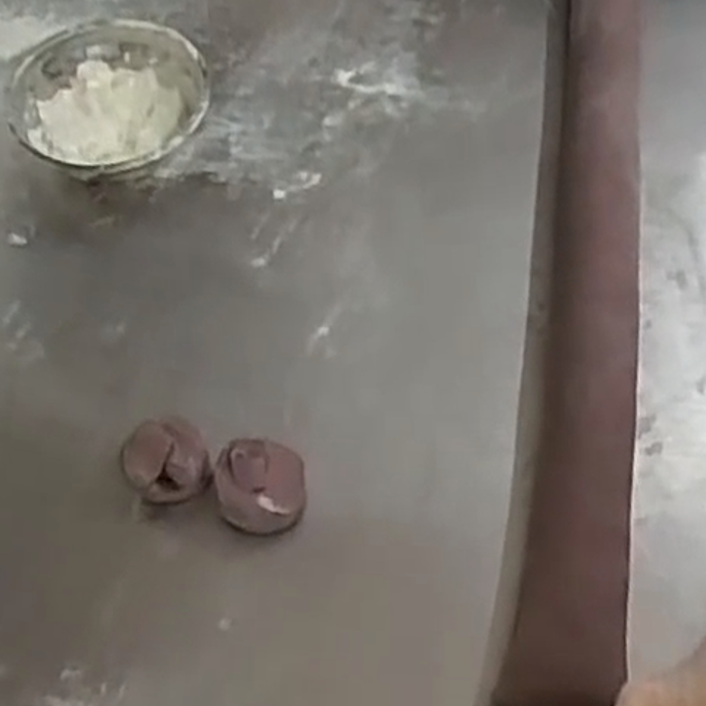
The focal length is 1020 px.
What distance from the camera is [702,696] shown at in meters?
0.417

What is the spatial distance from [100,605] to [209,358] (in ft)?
0.565

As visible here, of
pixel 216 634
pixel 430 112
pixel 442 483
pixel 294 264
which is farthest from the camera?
pixel 430 112

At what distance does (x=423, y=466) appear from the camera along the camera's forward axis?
646 millimetres

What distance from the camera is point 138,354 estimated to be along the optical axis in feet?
2.204

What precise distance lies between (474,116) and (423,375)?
23.0 centimetres

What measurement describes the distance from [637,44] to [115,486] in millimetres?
509

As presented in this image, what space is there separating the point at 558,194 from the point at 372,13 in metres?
0.251

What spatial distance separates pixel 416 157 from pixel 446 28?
0.470 feet

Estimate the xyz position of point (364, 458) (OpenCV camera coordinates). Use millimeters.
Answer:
(7, 67, 644)

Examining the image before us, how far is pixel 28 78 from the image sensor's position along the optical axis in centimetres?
74.6

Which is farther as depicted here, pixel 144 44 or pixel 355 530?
pixel 144 44

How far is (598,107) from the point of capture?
745 mm

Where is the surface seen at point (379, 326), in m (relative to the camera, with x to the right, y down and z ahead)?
(0.017, -0.017, 0.692)

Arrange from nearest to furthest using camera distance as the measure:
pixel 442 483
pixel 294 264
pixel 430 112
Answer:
pixel 442 483, pixel 294 264, pixel 430 112

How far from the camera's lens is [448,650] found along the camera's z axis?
58.5 centimetres

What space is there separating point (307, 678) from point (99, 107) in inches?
17.73

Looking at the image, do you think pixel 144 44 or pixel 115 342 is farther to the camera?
pixel 144 44

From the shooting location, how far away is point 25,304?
0.696 meters

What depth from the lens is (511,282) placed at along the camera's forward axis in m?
0.689

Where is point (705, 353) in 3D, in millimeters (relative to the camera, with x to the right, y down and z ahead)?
(229, 1, 675)

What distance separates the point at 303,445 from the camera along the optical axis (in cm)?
64.4

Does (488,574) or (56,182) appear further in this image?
(56,182)
